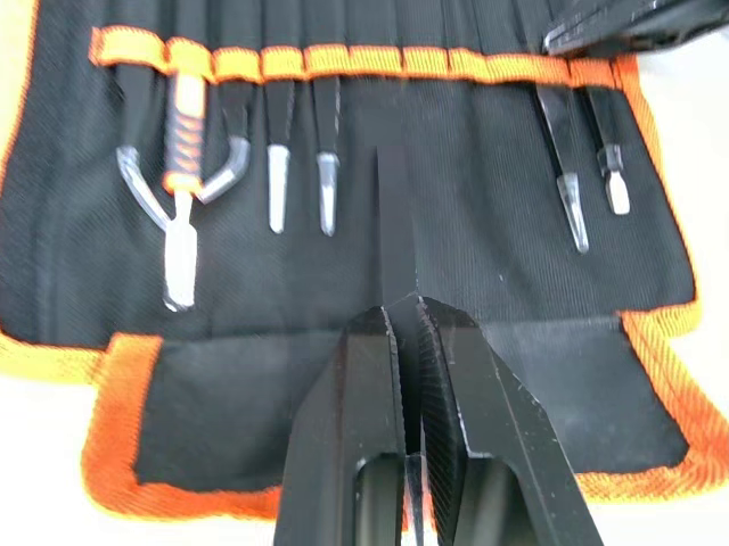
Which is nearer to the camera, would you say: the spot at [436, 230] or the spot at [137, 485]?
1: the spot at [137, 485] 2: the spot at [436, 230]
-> 1
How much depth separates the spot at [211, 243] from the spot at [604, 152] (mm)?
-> 28 mm.
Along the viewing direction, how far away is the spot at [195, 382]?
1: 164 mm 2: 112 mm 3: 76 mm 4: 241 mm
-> 2
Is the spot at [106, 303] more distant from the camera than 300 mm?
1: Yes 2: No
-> 2
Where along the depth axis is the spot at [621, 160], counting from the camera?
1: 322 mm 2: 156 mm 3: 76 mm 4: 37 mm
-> 2
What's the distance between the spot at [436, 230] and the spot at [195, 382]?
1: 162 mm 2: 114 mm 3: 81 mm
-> 3
